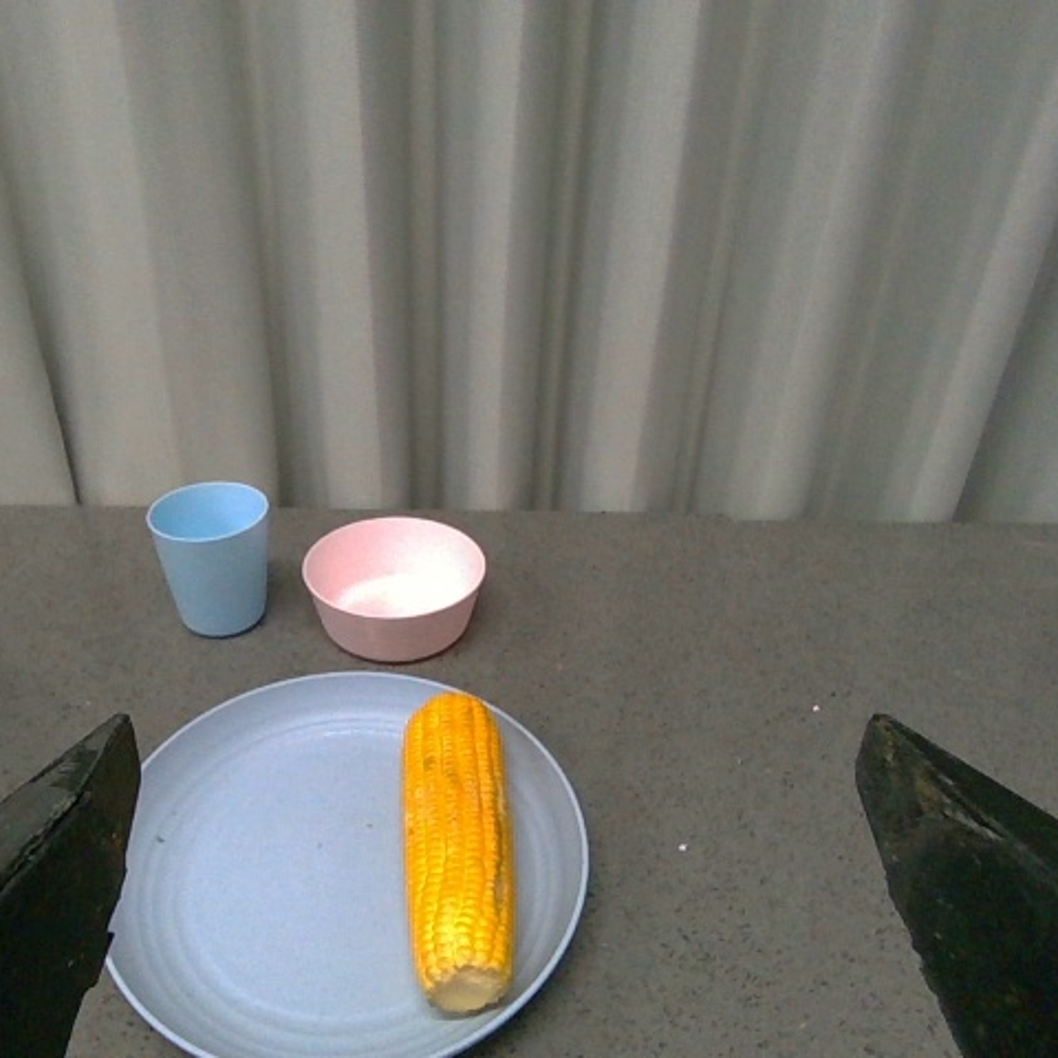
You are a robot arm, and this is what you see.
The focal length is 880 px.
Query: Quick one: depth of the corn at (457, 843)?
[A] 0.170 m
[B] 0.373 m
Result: B
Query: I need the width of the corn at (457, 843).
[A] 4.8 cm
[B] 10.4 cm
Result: A
